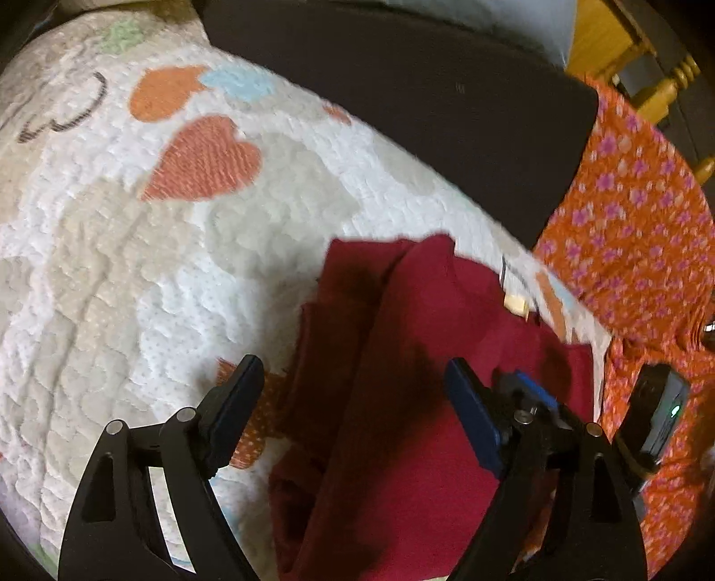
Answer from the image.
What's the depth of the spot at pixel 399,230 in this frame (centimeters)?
~22.7 cm.
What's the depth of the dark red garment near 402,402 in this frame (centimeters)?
~12.8 cm.
